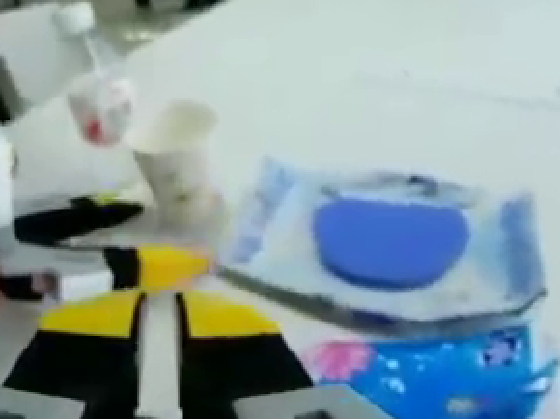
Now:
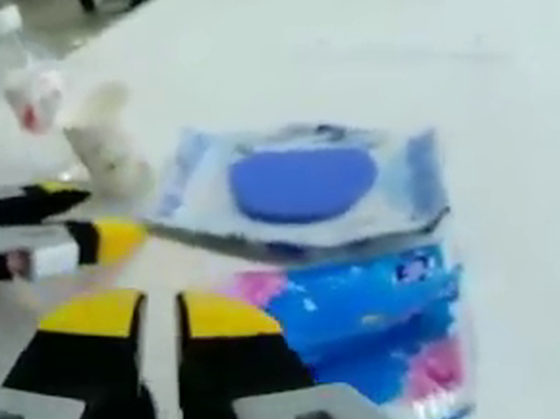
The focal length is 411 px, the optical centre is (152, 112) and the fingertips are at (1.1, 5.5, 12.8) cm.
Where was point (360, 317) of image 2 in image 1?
[446, 402]
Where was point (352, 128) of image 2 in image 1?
[443, 182]
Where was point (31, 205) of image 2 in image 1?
[78, 219]
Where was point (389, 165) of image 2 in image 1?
[481, 229]
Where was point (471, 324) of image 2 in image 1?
[554, 416]
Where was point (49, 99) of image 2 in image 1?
[118, 112]
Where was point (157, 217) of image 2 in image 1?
[231, 262]
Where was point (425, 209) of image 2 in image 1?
[521, 288]
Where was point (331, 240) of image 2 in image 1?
[423, 314]
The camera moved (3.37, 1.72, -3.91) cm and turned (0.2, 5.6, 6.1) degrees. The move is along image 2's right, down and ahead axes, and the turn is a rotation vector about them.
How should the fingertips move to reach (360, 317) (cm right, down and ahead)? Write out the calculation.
Same point in image 1: (446, 402)
Lens distortion: too large to triangulate
Depth by eye ~ 17.1 cm
Right of the camera ~ 10.6 cm
Down from the camera ~ 10.5 cm
From the fingertips = (right, down, depth) - fingertips = (10.6, 10.5, 17.1) - (1.1, 5.5, 12.8) = (9.5, 5.0, 4.3) cm
Between the fingers? no
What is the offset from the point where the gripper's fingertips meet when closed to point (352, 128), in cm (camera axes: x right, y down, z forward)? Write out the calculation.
Same point in image 1: (443, 182)
Lens distortion: too large to triangulate
Depth by eye ~ 30.2 cm
Right of the camera ~ 16.0 cm
Down from the camera ~ 1.3 cm
From the fingertips = (right, down, depth) - fingertips = (16.0, 1.3, 30.2) - (1.1, 5.5, 12.8) = (14.9, -4.2, 17.4) cm
Between the fingers? no
